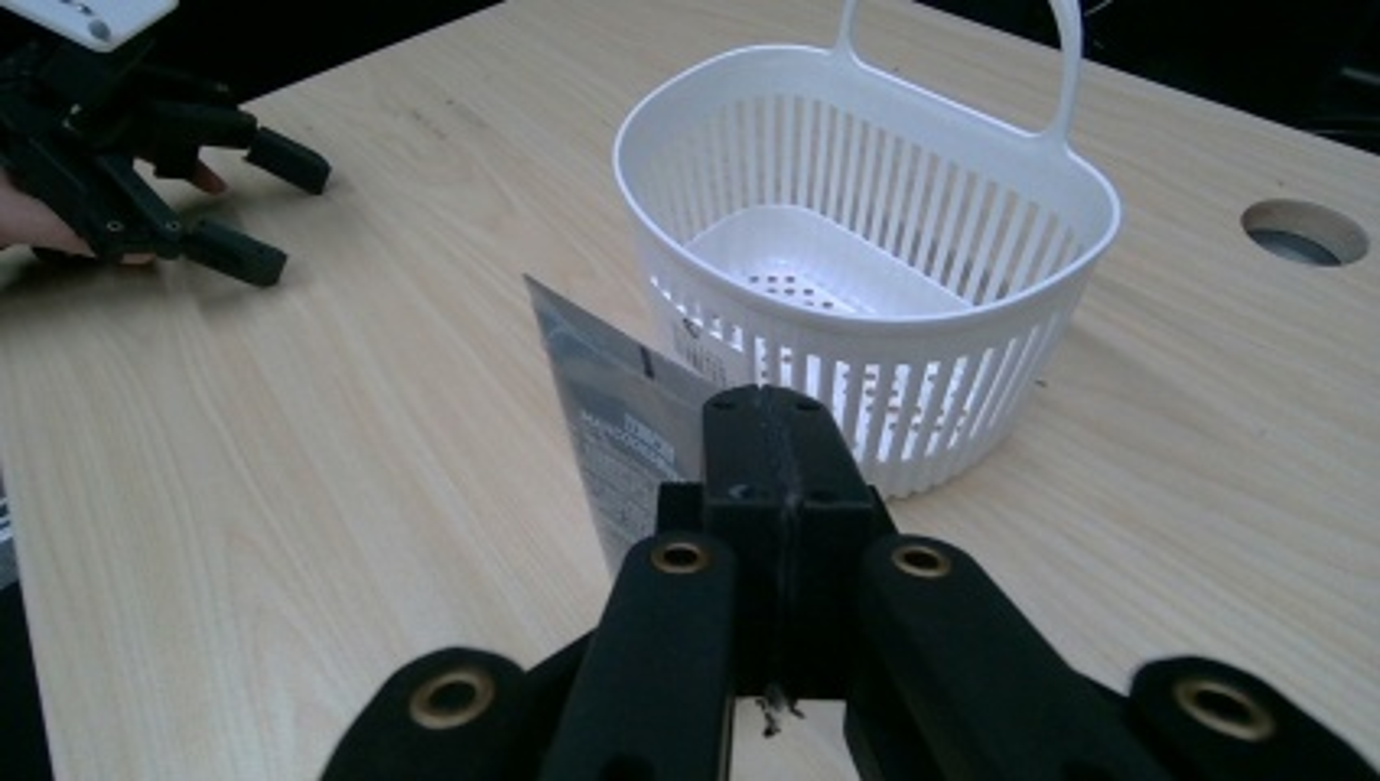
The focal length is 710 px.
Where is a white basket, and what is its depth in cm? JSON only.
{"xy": [1039, 317], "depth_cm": 19.1}
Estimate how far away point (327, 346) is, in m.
0.337
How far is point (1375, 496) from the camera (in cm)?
24.3
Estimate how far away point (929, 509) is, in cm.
25.3
